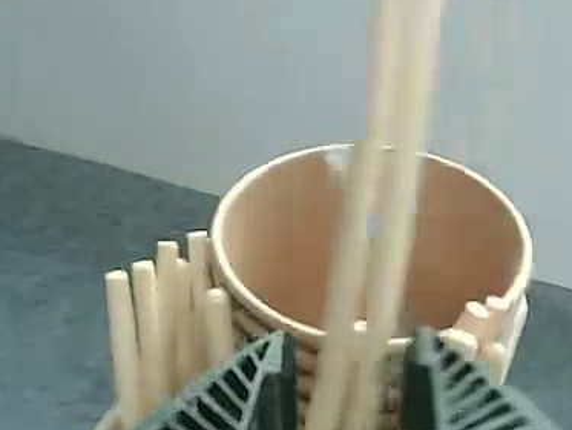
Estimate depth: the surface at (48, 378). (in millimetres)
380
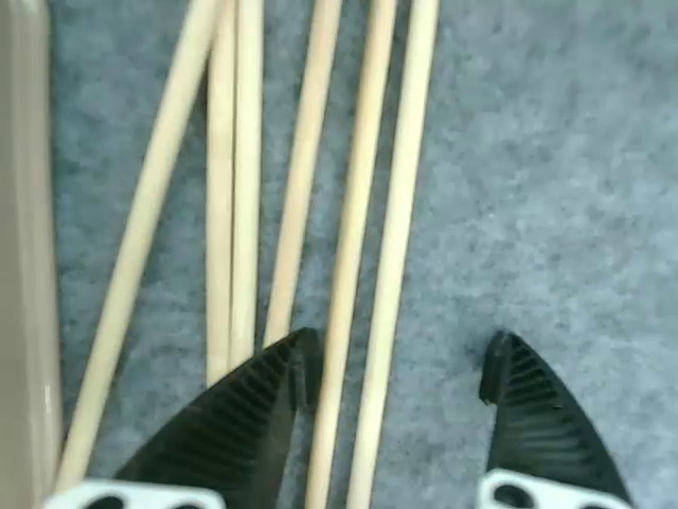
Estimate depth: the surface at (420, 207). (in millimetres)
122
